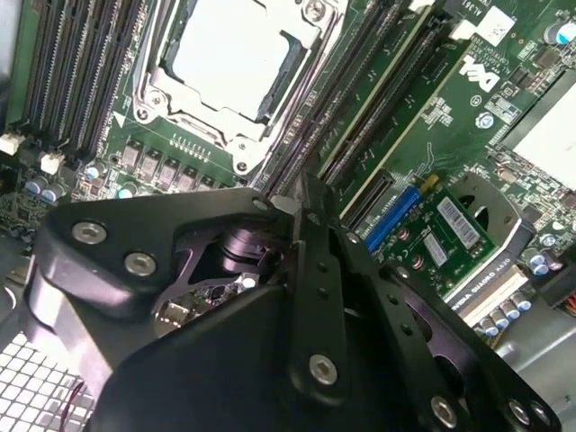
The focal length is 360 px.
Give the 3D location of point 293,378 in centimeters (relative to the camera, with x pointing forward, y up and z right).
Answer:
(6.1, -2.8, 0.1)

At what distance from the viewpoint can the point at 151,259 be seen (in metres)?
0.074

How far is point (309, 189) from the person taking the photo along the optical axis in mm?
153

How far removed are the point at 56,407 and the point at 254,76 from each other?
180 mm

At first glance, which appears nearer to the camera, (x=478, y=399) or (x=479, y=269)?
(x=478, y=399)

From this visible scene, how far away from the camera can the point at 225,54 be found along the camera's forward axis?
15.7 cm

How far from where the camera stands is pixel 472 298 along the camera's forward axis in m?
0.143

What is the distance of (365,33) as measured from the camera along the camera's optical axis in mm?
156

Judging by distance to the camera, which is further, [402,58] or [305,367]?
[402,58]

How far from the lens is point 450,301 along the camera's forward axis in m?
0.142

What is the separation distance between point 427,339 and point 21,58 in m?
0.210

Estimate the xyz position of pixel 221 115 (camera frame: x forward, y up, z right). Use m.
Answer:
(0.172, 0.047, -0.031)

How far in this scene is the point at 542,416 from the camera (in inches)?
3.26

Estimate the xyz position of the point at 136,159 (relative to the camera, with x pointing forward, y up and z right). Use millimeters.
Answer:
(191, 29, -81)

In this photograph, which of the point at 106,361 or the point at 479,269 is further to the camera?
the point at 479,269

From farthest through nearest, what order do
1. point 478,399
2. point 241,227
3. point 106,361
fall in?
point 241,227 > point 478,399 > point 106,361

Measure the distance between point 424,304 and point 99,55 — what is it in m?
0.174

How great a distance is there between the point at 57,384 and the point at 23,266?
0.074 metres

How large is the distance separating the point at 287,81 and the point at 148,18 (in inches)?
2.67

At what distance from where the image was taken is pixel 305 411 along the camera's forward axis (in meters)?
0.060

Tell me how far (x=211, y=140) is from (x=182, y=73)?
0.035 m

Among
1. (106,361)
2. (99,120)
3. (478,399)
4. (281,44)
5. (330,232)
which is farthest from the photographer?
(99,120)

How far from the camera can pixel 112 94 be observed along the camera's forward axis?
174 millimetres
